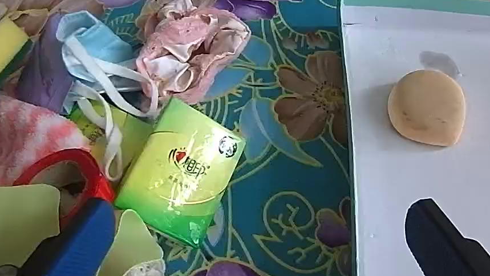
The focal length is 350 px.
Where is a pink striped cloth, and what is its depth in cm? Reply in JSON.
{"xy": [17, 140], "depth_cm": 16.0}
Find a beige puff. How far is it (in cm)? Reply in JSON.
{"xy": [426, 107], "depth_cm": 18.2}
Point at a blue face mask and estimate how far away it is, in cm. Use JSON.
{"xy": [91, 48], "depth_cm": 18.3}
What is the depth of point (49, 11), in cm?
29.6
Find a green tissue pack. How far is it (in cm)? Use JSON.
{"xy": [179, 174], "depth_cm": 15.8}
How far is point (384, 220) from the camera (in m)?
0.163
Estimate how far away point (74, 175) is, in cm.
14.8
